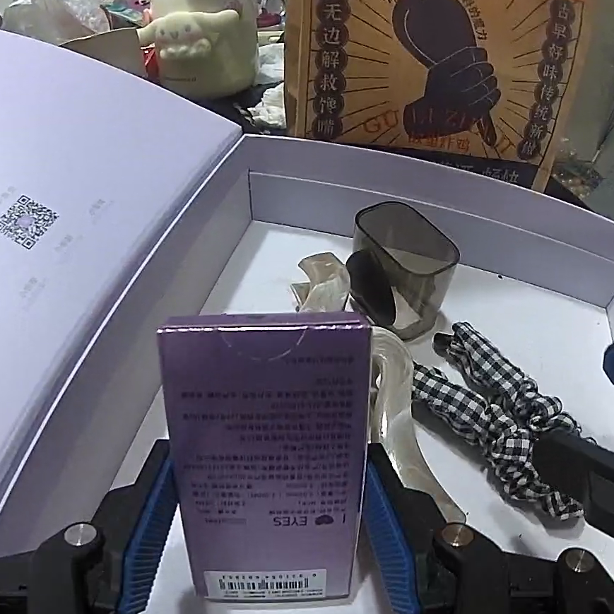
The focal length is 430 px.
- Is the width of the lilac gift box seen at (x=264, y=395) above 7 centimetres?
- nope
- Which object has the greater depth, the lilac gift box seen at (x=264, y=395) or the cream kettle seen at (x=201, y=31)?
- the cream kettle
- The lilac gift box seen at (x=264, y=395) and the cream kettle seen at (x=201, y=31): distance? A rough figure will do.
- approx. 32 centimetres
